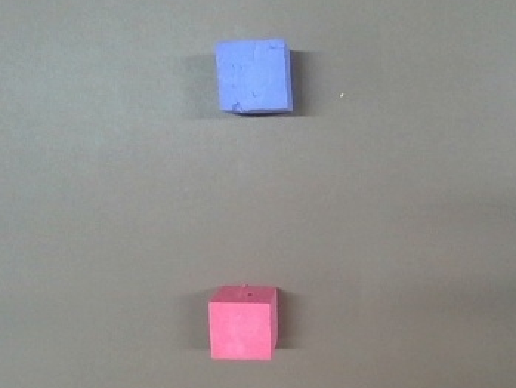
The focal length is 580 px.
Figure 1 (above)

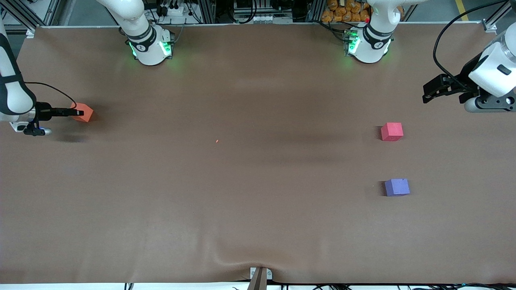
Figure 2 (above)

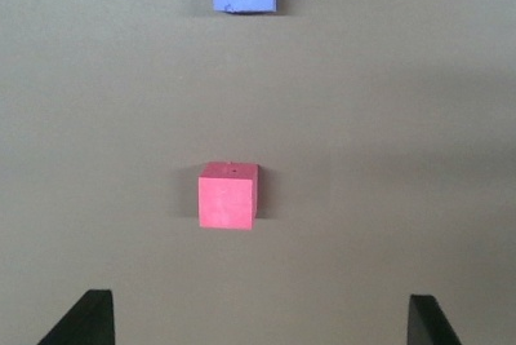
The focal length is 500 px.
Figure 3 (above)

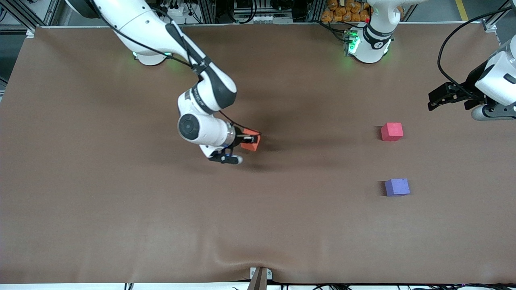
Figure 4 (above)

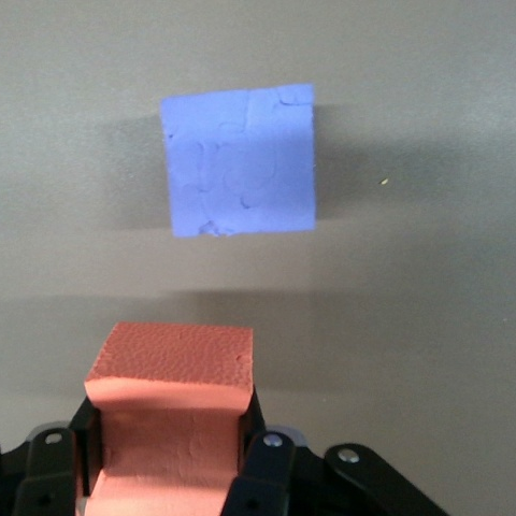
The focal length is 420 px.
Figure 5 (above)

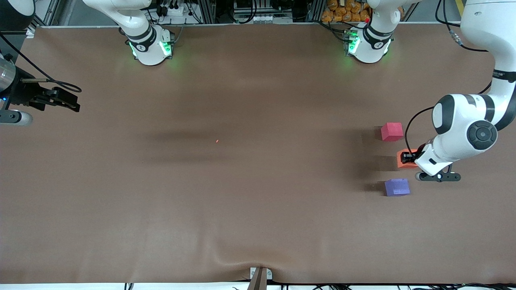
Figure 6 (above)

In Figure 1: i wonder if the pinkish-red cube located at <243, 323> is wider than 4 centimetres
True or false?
true
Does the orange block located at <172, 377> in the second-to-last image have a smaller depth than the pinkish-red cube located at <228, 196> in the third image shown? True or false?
true
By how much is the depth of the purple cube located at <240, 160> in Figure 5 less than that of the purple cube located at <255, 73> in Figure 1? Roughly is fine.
33 centimetres
